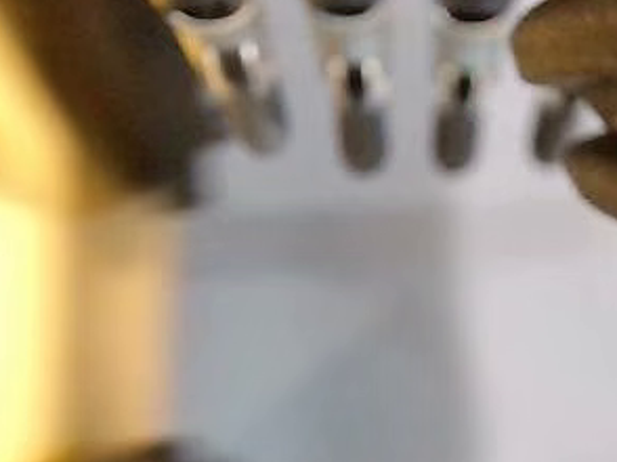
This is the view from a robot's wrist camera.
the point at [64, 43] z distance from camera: 19.0 centimeters
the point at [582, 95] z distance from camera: 7.0 centimeters
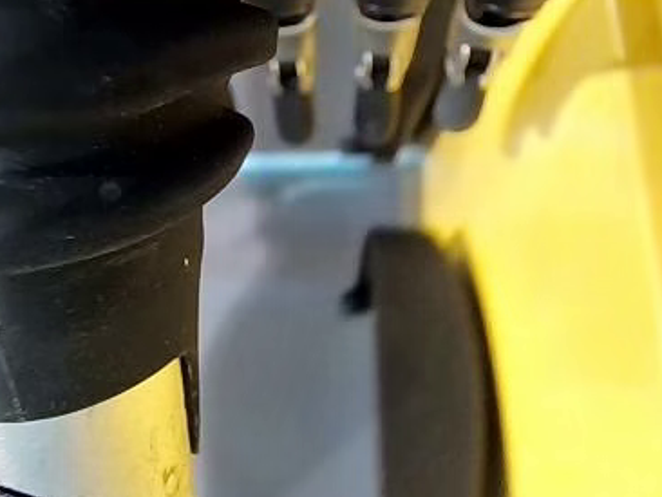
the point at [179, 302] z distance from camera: 7.3 centimeters
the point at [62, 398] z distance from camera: 7.0 centimeters
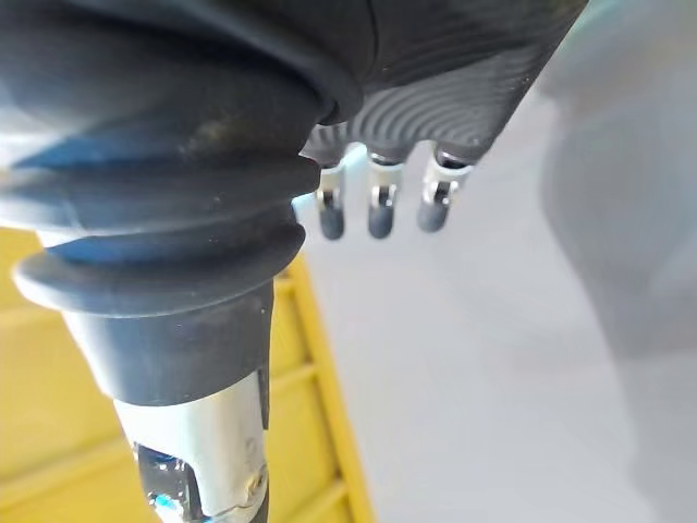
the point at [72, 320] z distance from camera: 6.1 centimeters
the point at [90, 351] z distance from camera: 6.4 centimeters
